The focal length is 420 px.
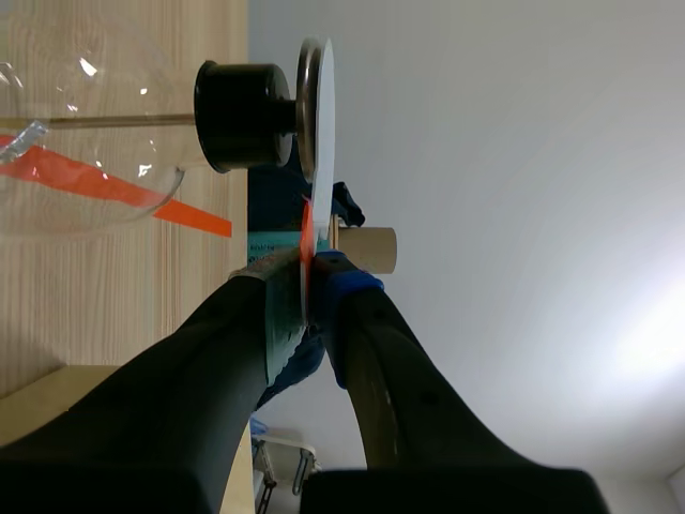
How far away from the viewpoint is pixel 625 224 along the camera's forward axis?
1118mm

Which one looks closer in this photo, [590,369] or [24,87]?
[24,87]

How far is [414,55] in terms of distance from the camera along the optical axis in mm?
881

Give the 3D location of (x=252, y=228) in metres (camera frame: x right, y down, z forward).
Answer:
(-0.144, -0.038, 0.620)

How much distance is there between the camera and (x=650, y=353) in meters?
1.459

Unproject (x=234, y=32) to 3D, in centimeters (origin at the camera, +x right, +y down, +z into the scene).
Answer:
(-14.3, -27.7, 51.9)

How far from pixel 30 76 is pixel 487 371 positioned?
1632 millimetres

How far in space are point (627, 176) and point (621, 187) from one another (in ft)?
0.110

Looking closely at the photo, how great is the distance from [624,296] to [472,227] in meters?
0.572

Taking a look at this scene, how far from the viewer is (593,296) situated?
1298 millimetres

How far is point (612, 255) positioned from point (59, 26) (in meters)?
1.333

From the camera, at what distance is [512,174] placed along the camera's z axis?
1045 mm

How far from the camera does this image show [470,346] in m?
1.505

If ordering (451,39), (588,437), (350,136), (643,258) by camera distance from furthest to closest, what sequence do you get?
(588,437) → (643,258) → (350,136) → (451,39)

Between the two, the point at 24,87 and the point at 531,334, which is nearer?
the point at 24,87

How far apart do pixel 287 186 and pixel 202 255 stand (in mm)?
231

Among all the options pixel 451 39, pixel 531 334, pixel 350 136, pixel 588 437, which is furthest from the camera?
pixel 588 437

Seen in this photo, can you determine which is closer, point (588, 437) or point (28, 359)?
point (28, 359)

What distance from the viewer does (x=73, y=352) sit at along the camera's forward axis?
9.32 inches

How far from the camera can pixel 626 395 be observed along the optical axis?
1.635 m

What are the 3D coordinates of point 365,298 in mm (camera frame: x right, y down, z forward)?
(4, 10, 99)

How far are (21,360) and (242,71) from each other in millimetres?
183

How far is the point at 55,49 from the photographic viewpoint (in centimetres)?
22.7
